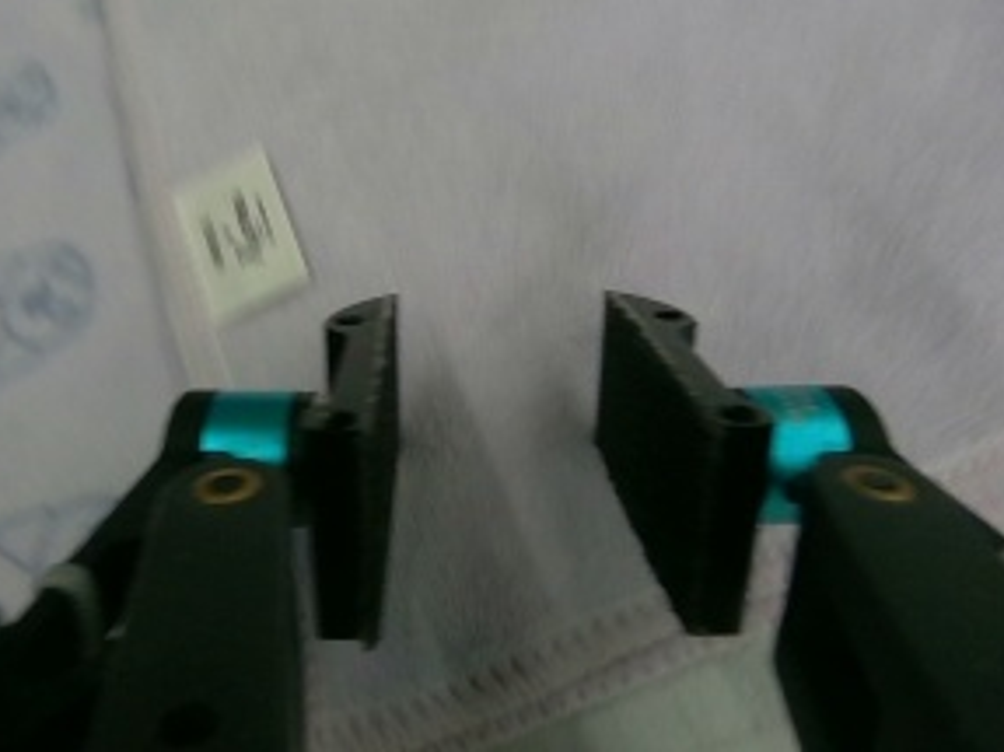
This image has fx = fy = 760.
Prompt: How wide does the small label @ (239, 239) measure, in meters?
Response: 0.023

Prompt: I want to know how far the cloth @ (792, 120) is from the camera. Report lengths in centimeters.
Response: 15.6

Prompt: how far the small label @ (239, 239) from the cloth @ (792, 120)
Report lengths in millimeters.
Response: 121

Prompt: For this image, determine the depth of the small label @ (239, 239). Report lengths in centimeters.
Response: 17.2

